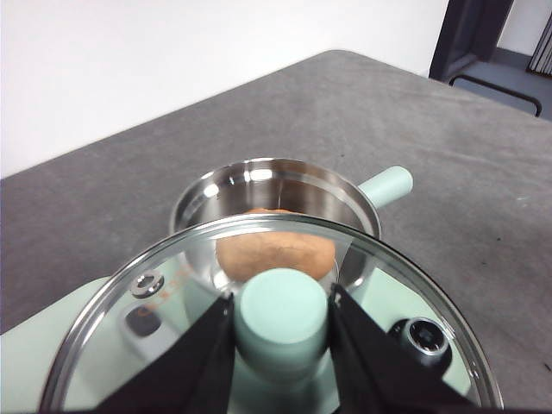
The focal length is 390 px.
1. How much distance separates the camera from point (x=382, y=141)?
647 millimeters
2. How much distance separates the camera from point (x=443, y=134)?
670 millimeters
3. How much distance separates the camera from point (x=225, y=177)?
335 millimeters
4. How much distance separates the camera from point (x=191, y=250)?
181 millimeters
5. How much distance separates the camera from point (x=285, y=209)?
363 millimeters
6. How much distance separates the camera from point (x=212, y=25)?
665 millimeters
